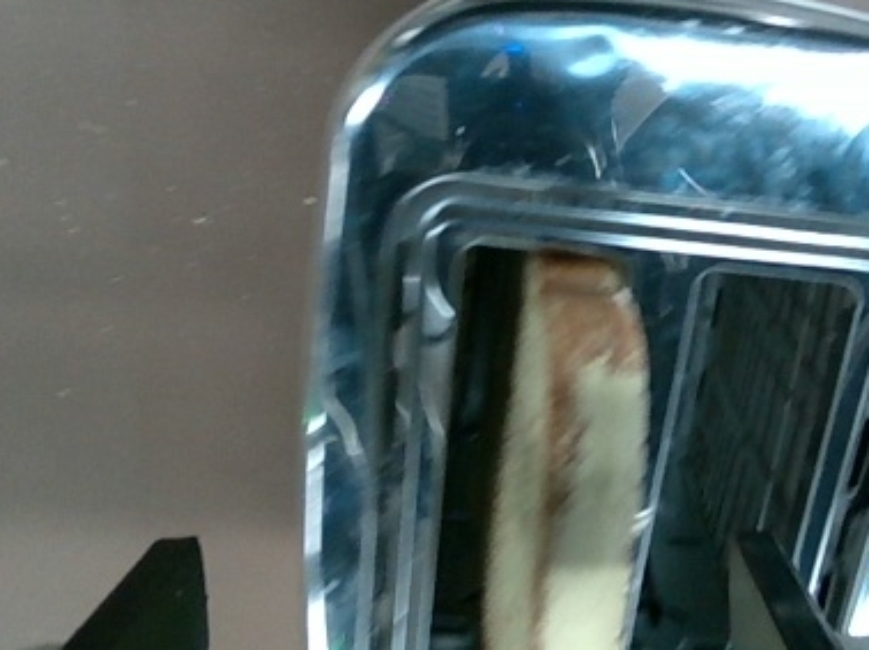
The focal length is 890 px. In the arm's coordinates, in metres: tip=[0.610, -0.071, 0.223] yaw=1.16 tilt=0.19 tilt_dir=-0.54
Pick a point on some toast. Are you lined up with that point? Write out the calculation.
Toast: pixel (568, 499)
Going straight down, the gripper lands at: (484, 421)
Error right in the image ≈ 0.019 m
Error up in the image ≈ 0.001 m
Image right, in the arm's axes = (cos(yaw), sin(yaw)) = (cos(1.16), sin(1.16)) = (0.399, 0.917)
Image up, in the arm's axes = (-sin(yaw), cos(yaw)) = (-0.917, 0.399)
Move = error right × image right + error up × image up = 0.019 × (0.399, 0.917) + 0.001 × (-0.917, 0.399) = (0.007, 0.018) m
New position = tip + move = (0.610, -0.071) + (0.007, 0.018) = (0.617, -0.053) m
Distance to move = √(0.007² + 0.018²) = 0.019 m
Lined up (within 0.02 m)? 0.019 < 0.02, so yes
